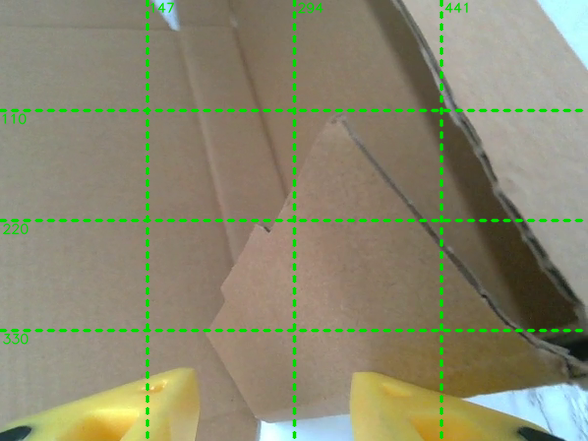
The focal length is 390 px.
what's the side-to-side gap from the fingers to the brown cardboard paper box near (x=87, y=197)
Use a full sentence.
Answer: The side offset from the fingertips to the brown cardboard paper box near (x=87, y=197) works out to 10.8 cm to the left.
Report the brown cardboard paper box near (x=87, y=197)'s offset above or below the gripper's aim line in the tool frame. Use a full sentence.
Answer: Seen from the wrist camera, the brown cardboard paper box near (x=87, y=197) sits off the gripper axis vertically, at 0.2 cm up.
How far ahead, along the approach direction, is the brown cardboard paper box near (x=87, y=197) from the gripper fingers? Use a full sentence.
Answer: The axial distance from the jaws to the brown cardboard paper box near (x=87, y=197) is 13.8 cm.
